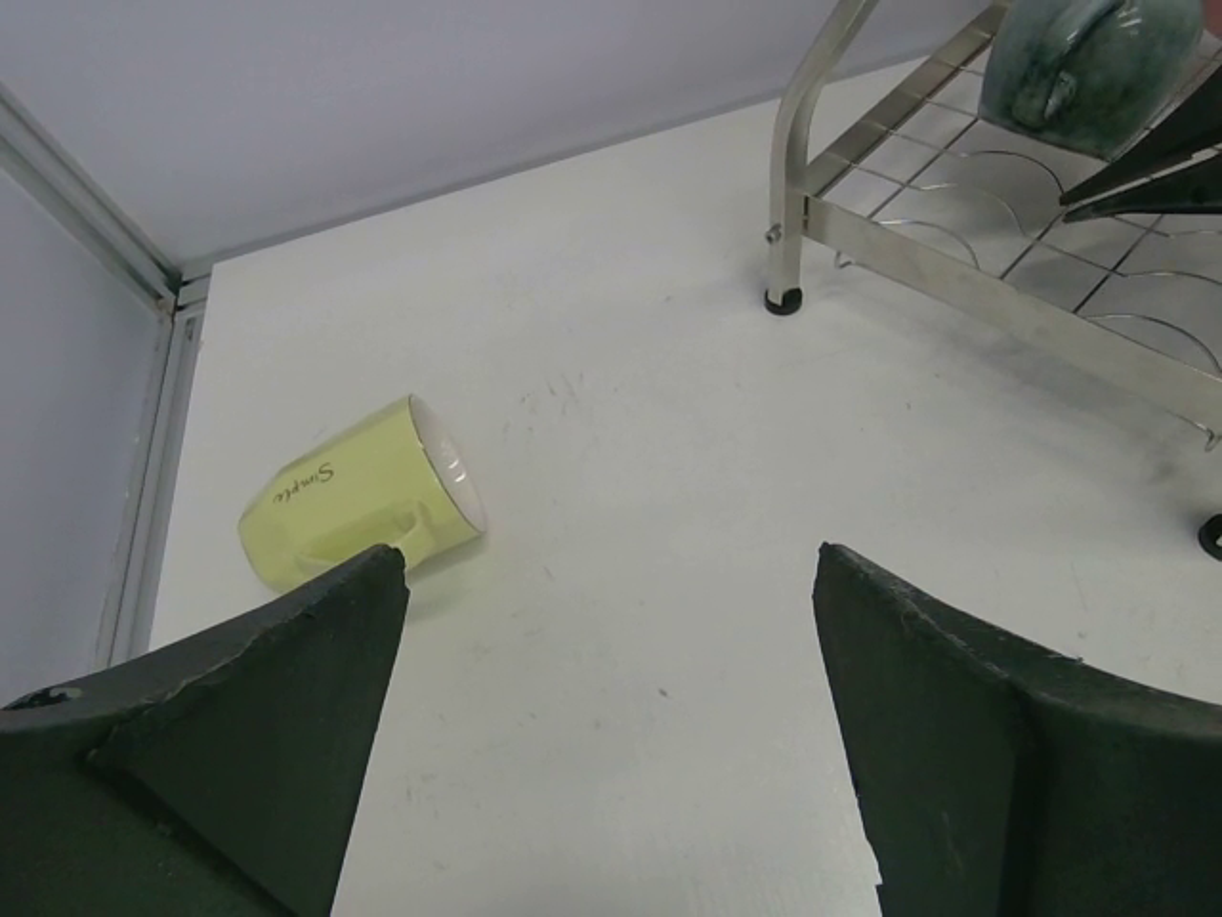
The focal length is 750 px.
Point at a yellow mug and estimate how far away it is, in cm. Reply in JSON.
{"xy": [388, 482], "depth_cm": 37.0}
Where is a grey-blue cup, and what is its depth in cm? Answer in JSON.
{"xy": [1079, 75], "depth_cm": 36.7}
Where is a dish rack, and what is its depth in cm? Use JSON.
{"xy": [930, 199], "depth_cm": 49.7}
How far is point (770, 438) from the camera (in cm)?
42.7
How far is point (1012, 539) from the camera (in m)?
0.37
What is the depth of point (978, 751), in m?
0.08
